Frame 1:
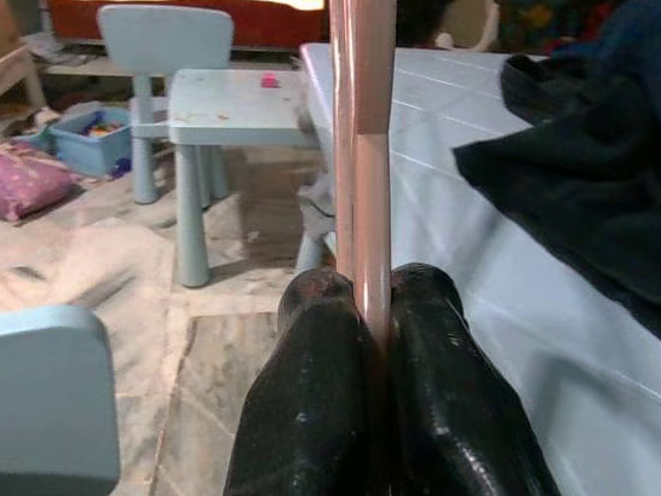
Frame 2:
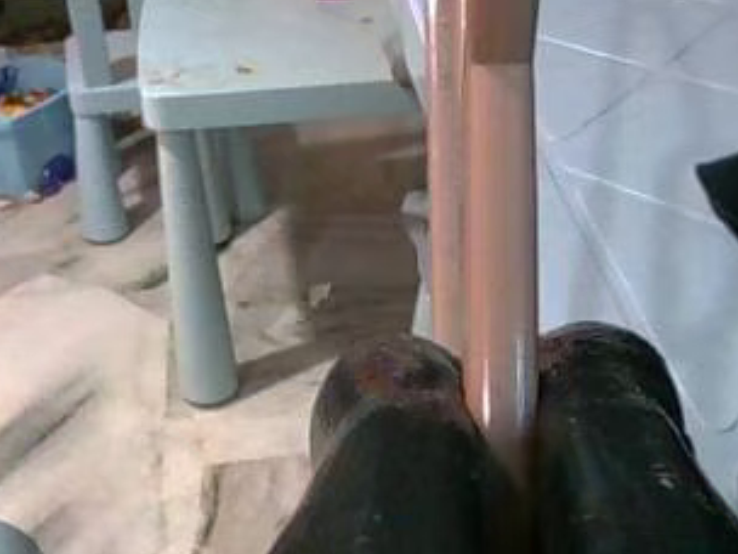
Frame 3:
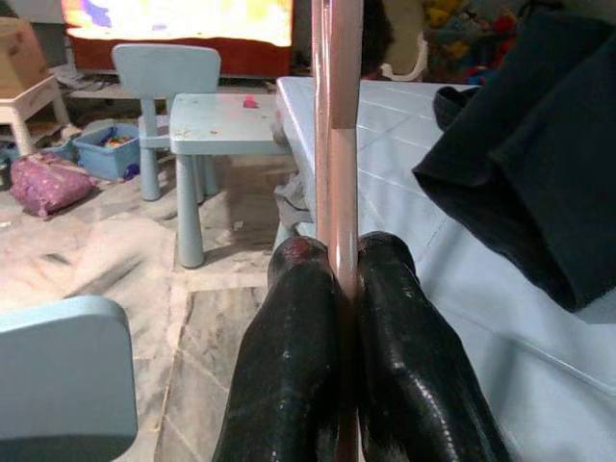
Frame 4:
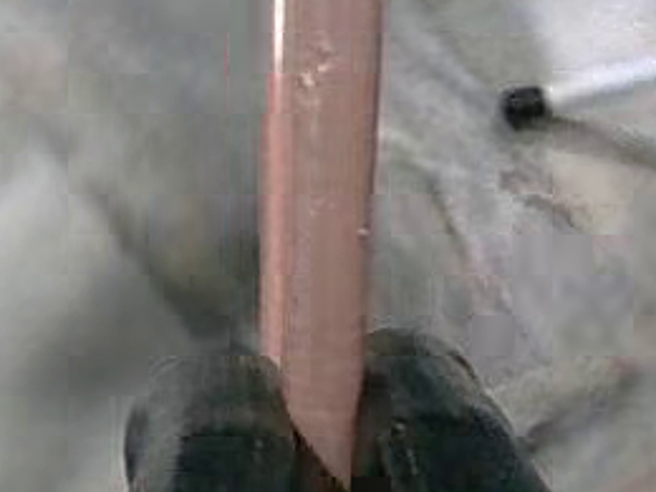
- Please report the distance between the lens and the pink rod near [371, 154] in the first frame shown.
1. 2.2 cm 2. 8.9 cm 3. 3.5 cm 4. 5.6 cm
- 2. 8.9 cm
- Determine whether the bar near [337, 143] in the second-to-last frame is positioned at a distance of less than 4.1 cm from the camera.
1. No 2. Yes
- 1. No
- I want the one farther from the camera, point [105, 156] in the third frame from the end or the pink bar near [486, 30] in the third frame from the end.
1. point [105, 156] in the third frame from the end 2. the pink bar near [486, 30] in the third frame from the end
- 1. point [105, 156] in the third frame from the end
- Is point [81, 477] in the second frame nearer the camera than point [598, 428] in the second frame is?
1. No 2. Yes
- 1. No
